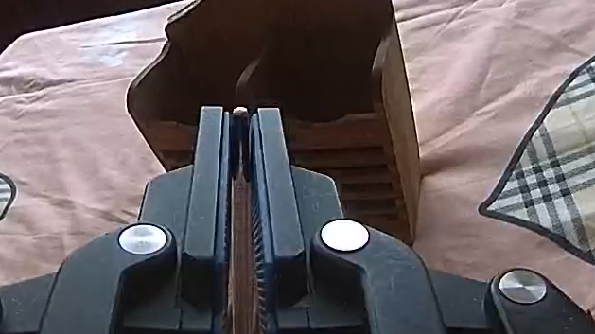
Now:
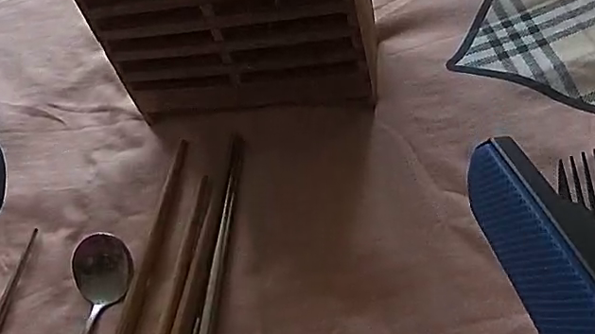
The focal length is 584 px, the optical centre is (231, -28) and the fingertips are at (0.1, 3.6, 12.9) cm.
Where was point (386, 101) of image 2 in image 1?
[422, 240]
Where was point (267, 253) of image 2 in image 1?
out of view
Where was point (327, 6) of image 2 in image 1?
[375, 176]
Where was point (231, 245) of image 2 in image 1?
out of view
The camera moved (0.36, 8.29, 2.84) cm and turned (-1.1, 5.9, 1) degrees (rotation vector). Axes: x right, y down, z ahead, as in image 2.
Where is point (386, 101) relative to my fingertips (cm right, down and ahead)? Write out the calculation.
Same point in image 1: (422, 240)
Lens distortion: too large to triangulate
Depth ≈ 28.5 cm
Right of the camera ≈ 7.9 cm
Down from the camera ≈ 6.6 cm
From the fingertips = (right, down, depth) - fingertips = (7.9, 6.6, 28.5) - (0.1, 3.6, 12.9) = (7.8, 3.0, 15.6) cm
Is that point where the fingertips would close? no
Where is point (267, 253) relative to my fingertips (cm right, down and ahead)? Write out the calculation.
Same point in image 1: out of view, so can't triangulate
Depth ≈ 23.0 cm
Right of the camera ≈ 1.5 cm
Down from the camera ≈ 12.1 cm
From the fingertips = (right, down, depth) - fingertips = (1.5, 12.1, 23.0) - (0.1, 3.6, 12.9) = (1.4, 8.5, 10.1) cm
Is that point where the fingertips would close? no
